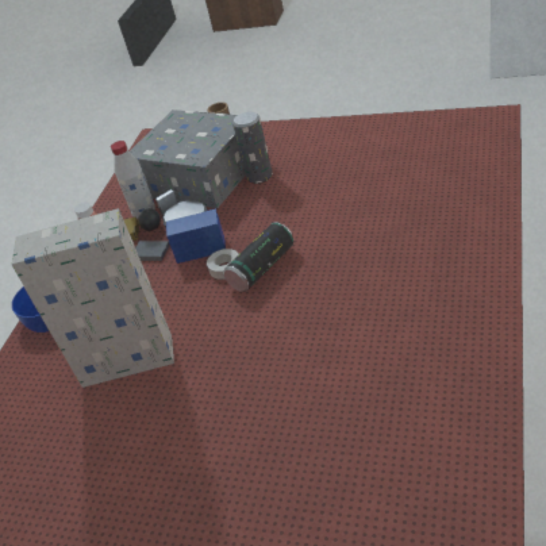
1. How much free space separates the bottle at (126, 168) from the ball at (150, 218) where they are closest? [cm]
2.4cm
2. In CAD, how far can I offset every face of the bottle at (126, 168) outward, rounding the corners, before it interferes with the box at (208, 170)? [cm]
1.6cm
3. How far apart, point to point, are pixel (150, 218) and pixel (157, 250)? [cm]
7.6cm
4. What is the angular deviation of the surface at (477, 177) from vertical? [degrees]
90°
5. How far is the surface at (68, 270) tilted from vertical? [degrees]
0°
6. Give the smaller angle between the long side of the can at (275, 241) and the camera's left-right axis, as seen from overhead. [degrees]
52°
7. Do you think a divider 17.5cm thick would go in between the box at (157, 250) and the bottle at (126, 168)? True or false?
False
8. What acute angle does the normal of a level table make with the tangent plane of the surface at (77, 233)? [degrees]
90°
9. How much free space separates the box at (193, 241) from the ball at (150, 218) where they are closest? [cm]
7.1cm
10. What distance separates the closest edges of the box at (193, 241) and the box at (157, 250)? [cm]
1.6cm
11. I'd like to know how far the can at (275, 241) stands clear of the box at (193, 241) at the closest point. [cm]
6.3cm
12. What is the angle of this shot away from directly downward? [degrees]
50°
